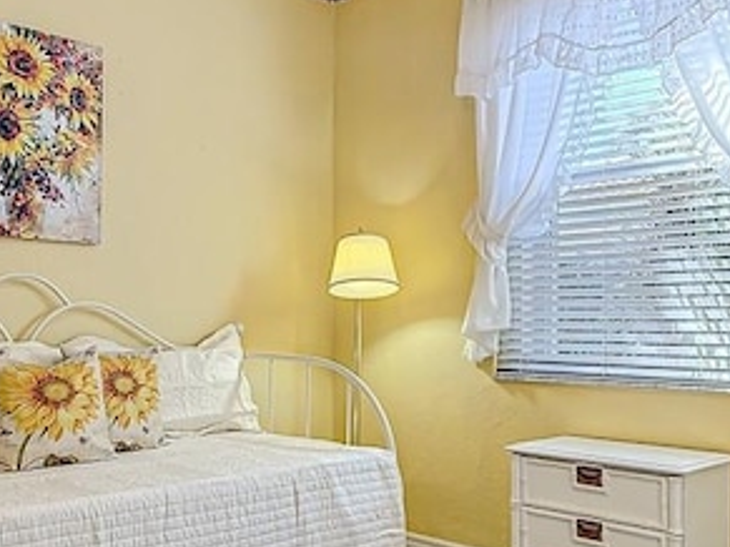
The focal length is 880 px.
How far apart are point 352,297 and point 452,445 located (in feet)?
2.43

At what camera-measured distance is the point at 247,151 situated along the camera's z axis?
151 inches

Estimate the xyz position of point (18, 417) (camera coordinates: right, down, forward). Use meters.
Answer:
(-1.01, 0.42, 2.51)

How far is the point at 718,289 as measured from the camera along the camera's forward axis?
288cm

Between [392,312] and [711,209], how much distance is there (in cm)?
144

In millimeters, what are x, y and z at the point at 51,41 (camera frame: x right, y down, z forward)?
(-1115, -819, 3141)

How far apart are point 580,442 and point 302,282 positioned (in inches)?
60.3

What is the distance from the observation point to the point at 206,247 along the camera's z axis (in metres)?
3.65

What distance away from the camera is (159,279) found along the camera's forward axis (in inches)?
137

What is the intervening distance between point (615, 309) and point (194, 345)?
1650 mm

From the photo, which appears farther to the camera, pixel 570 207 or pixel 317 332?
pixel 317 332

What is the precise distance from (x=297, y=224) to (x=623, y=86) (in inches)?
61.2

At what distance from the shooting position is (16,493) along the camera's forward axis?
84.9 inches

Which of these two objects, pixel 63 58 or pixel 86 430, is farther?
pixel 63 58

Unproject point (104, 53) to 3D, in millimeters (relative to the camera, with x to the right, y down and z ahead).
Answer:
(-979, -817, 3316)

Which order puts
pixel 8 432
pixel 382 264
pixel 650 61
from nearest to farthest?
pixel 8 432 → pixel 650 61 → pixel 382 264

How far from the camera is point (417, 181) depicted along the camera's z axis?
382 cm

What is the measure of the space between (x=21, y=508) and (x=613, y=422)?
200 centimetres

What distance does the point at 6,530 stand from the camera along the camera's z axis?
77.6 inches

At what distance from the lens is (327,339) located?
413 cm

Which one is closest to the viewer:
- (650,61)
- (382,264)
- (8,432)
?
(8,432)

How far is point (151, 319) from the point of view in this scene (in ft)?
11.3
